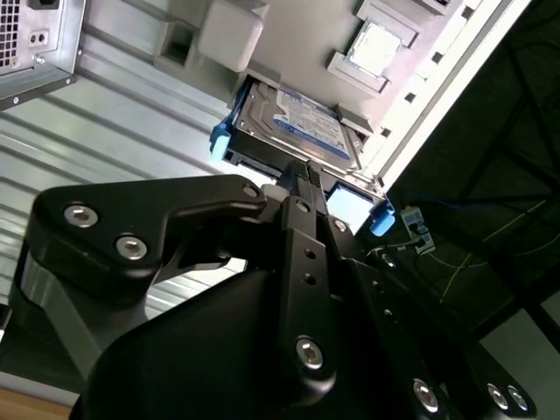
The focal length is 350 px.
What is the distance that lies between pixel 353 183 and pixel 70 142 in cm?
31.2

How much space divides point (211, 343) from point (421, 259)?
151.4cm

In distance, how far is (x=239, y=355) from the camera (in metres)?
0.066

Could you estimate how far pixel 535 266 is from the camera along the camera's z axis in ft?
4.736

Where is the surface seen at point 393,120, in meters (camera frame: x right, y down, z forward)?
(0.113, -0.087, 0.342)

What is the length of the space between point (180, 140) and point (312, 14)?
17.4cm

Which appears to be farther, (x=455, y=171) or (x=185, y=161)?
(x=455, y=171)

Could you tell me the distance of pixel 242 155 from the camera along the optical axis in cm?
19.9

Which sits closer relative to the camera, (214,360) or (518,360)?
(214,360)

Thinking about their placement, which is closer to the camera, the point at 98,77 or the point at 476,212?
the point at 98,77

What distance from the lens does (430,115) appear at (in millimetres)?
338

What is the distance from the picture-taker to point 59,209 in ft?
0.233

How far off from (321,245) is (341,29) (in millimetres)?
255

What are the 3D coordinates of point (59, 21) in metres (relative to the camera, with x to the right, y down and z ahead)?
(-0.184, -0.157, 0.287)

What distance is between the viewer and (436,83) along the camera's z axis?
32.3cm

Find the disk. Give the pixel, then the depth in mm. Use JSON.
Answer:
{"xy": [293, 122], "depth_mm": 238}

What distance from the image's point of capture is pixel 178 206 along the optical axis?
3.57 inches

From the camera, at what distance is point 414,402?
0.063 metres

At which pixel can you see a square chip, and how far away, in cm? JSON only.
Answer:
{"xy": [376, 45], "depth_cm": 28.9}
